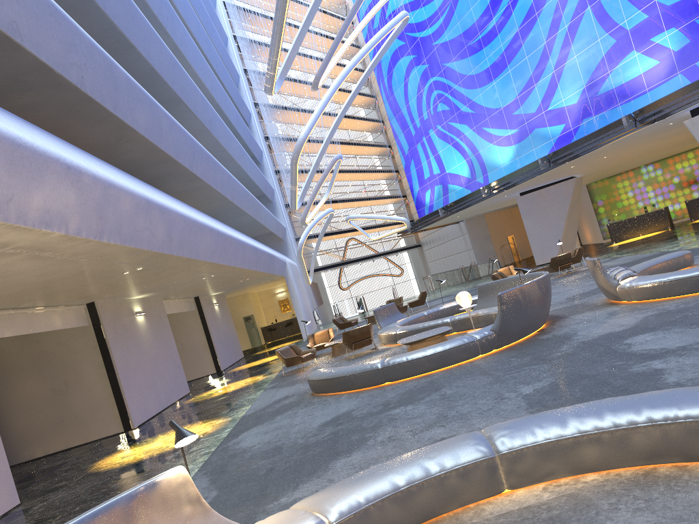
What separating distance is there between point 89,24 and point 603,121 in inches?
741

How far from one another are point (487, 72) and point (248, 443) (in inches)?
1007

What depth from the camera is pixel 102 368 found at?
611 inches

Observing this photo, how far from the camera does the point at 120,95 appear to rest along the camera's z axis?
10793mm

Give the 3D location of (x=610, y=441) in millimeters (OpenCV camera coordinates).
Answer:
(1857, 1127, 4303)

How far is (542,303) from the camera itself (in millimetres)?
11390

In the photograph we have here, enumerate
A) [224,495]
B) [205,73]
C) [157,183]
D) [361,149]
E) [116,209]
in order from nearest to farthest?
[224,495] → [116,209] → [157,183] → [205,73] → [361,149]

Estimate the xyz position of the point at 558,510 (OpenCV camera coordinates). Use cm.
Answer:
(141, 153, 408)

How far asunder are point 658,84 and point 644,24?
2095 millimetres

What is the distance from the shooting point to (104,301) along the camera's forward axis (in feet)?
52.6

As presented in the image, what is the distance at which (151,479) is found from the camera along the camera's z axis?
13.5 feet

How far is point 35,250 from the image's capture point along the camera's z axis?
7635 mm

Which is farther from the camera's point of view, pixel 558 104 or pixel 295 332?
pixel 295 332

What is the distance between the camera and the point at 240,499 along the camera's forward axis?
6528 millimetres

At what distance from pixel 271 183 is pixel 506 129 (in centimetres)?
1578

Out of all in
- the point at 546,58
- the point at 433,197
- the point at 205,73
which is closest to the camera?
the point at 205,73

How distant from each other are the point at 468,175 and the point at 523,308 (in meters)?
24.2

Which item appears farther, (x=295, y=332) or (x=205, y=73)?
(x=295, y=332)

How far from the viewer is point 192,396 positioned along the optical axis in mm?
19255

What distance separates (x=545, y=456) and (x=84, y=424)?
13983 mm

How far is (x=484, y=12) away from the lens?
94.1 feet

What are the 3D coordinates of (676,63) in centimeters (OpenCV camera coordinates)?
(1087, -731, 2013)

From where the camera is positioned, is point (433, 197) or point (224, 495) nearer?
point (224, 495)
